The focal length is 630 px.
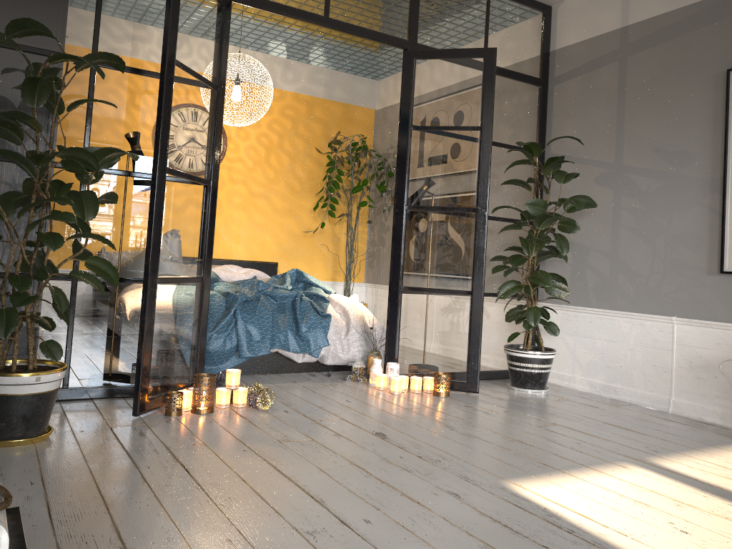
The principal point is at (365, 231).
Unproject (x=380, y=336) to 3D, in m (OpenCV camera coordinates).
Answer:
(0.11, 0.80, 4.80)

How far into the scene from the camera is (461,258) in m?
4.23

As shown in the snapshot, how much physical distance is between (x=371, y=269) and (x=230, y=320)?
320 cm

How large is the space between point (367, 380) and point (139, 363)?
180 cm

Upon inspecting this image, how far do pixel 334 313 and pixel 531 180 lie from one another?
1.73 meters

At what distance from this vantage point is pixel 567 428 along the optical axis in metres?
3.38

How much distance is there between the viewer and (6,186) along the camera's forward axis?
3.16 metres

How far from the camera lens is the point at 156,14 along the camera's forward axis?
3.55 meters

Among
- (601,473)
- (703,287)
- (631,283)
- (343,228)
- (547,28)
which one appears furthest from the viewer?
(343,228)

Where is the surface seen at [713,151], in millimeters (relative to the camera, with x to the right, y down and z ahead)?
(2139, -494, 3897)

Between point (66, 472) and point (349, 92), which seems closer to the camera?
point (66, 472)

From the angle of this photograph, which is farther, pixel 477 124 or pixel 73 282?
pixel 477 124

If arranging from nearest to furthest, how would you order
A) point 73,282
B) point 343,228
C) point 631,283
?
point 73,282 → point 631,283 → point 343,228

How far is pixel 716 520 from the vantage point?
7.14ft

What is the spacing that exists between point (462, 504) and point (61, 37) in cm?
295

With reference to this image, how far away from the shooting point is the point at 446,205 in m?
4.28

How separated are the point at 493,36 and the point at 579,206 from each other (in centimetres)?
167

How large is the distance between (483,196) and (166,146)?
208cm

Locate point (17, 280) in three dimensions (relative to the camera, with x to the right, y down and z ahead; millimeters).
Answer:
(-1386, 196, 2516)

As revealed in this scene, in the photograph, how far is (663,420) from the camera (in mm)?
3729

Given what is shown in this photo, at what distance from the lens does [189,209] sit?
342 centimetres

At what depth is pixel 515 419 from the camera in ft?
11.5
